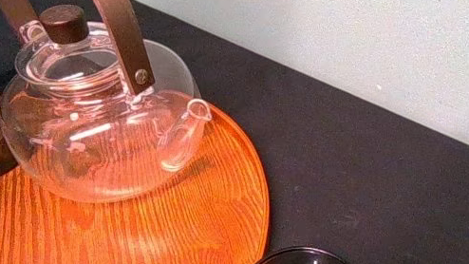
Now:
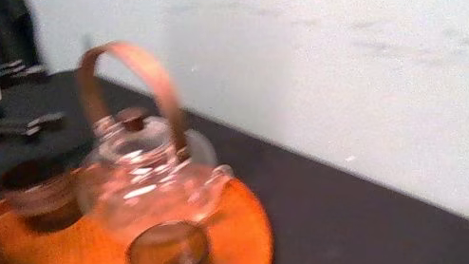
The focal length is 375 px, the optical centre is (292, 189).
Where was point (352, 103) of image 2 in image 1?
[389, 10]
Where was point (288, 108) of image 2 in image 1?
[298, 16]
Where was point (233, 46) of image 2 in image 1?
out of view
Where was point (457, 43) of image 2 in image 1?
out of view
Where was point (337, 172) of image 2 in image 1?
[359, 105]
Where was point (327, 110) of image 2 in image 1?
[351, 19]
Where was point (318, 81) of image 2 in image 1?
out of view
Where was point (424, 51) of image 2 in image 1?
out of view
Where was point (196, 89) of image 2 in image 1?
out of view
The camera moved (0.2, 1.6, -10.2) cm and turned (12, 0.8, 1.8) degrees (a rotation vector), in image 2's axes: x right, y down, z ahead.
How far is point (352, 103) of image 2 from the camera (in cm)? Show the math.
Same point in image 1: (389, 10)
Lens distortion: small
With the camera's turn undone = (389, 10) rotated by (-12, -0.8, -1.8) degrees = (373, 97)
Shift in x = 373 − 352 = 21 px
Pixels from centre = 373 − 292 = 81 px
Depth = (focal length × move right − pixels from centre × move ahead) ÷ shift = (375 × 0.2 − 81 × (-10.2)) ÷ 21 = (75 − (-826.2)) ÷ 21 = 901.2 ÷ 21 = 42.9 cm
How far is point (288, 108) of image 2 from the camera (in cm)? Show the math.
Same point in image 1: (298, 16)
Lens distortion: small
With the camera's turn undone = (298, 16) rotated by (-12, -0.8, -1.8) degrees = (289, 104)
Shift in y = 104 − 108 = -4 px, too small to triangulate
Depth ≈ 50.6 cm
